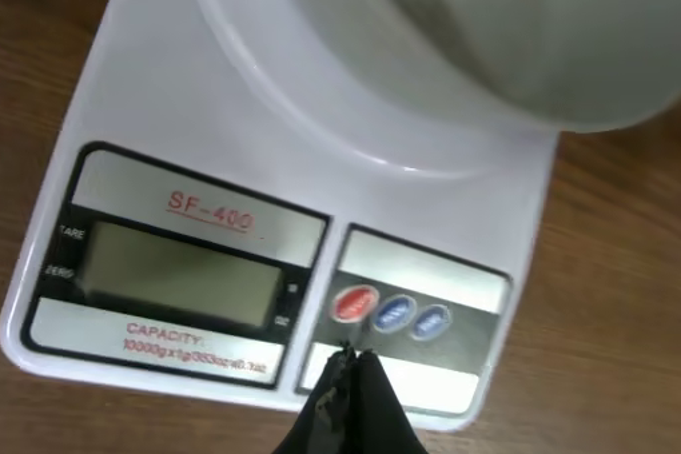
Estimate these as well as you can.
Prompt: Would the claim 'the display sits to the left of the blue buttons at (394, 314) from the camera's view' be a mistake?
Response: No.

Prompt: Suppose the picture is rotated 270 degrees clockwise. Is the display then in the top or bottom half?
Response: Bottom.

